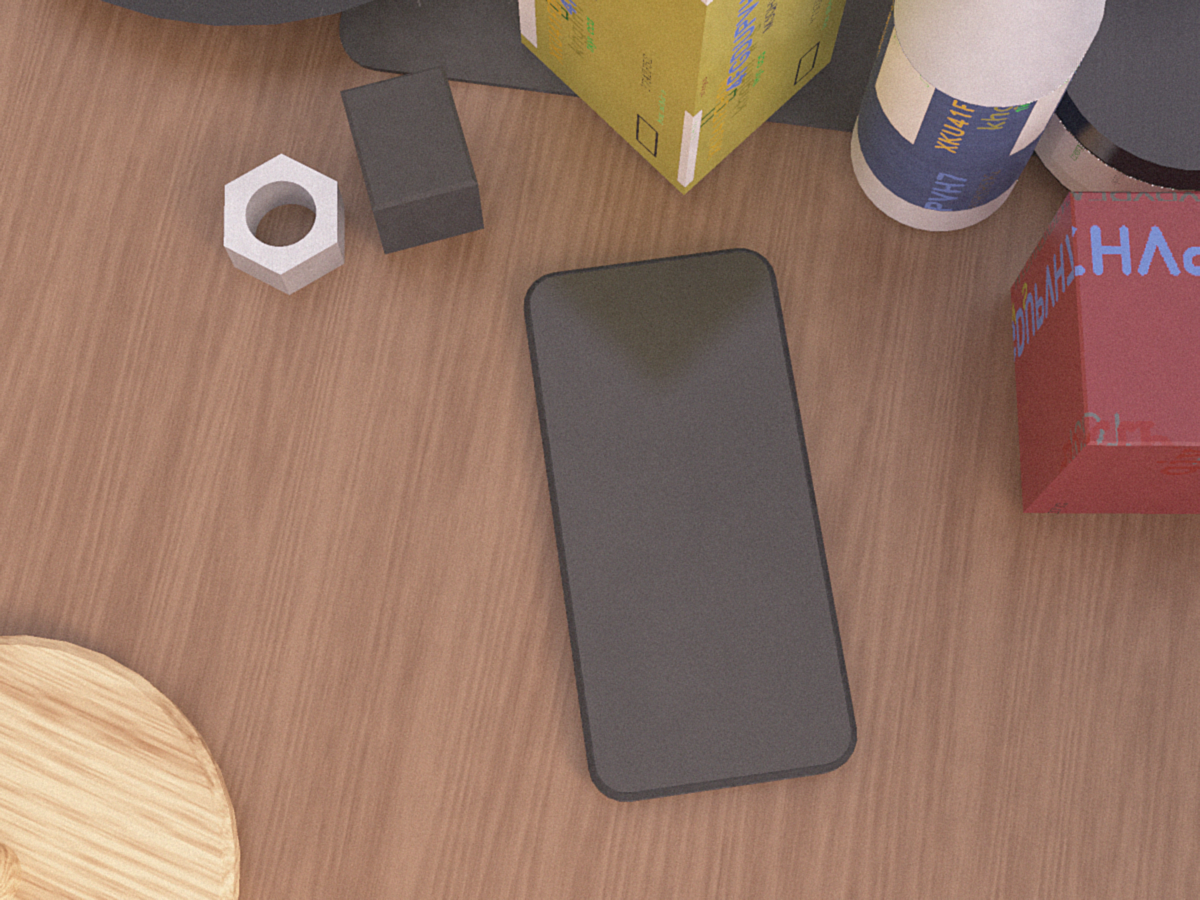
Q1. In this image, is the phone near (686, 527) over 100 cm away from the camera?
A: Yes
B: No
A1. B: No

Q2. Find the depth of the block near (414, 159).
A: 53 cm
B: 26 cm
A2. A: 53 cm

Q3. hey which is further back, the spot at (888, 207) or the spot at (1166, 346)
A: the spot at (1166, 346)
B: the spot at (888, 207)
A3. B: the spot at (888, 207)

Q4. Give an estimate of the distance between the phone near (686, 527) and the block near (414, 159).
A: 7 cm
B: 13 cm
C: 22 cm
D: 4 cm
A4. B: 13 cm

Q5. What distance is the spot at (617, 794) from the camera at?
A: 51 cm
B: 102 cm
A5. A: 51 cm

